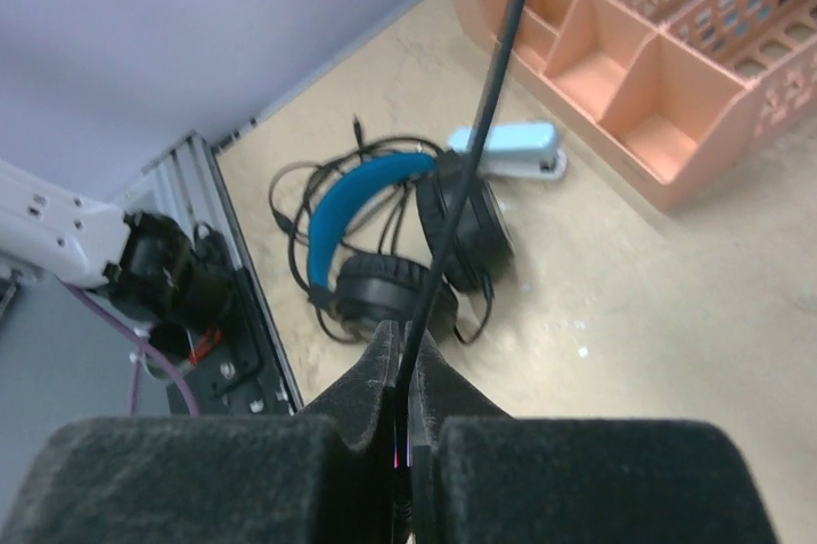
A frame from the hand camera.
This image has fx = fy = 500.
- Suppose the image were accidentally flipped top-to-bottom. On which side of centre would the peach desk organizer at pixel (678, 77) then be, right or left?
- Right
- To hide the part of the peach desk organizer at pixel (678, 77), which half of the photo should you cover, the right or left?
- Right
